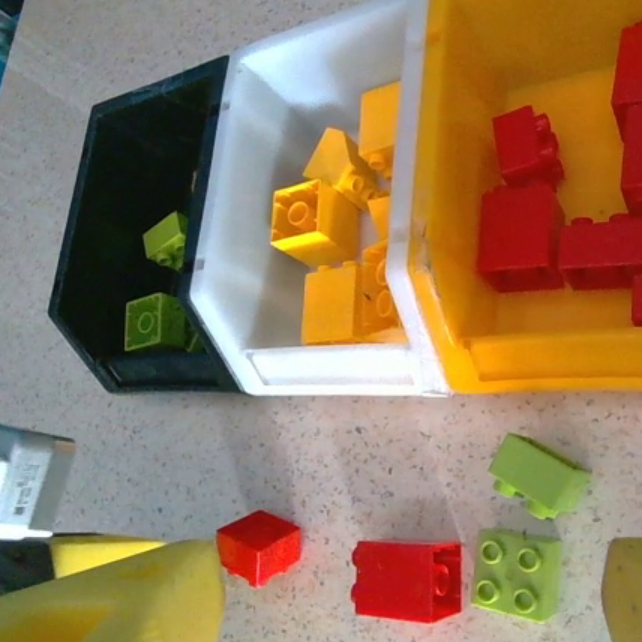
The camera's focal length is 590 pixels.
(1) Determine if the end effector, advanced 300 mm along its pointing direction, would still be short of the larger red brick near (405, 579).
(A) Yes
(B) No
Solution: B
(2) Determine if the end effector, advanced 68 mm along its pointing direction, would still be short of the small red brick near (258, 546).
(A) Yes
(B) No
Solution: A
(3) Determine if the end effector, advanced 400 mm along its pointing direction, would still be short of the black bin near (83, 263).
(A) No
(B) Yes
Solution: A
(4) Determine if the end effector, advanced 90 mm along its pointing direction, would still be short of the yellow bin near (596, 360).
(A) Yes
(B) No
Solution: A
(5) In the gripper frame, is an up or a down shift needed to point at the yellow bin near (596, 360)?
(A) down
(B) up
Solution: A
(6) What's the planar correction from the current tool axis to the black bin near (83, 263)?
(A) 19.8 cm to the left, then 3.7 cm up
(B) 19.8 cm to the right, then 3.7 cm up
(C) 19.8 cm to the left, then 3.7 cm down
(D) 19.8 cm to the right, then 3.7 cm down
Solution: C
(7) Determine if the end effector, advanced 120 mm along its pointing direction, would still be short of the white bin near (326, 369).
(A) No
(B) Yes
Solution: B
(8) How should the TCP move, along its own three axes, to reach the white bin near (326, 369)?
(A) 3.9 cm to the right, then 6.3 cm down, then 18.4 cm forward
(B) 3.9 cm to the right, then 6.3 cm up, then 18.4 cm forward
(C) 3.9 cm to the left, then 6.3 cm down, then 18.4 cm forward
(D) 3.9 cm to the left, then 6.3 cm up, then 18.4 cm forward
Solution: C
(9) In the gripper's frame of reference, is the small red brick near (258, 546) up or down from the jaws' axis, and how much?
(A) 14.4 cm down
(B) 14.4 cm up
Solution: A
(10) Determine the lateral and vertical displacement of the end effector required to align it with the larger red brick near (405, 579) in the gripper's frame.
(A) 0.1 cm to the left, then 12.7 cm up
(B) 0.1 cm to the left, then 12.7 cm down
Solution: B
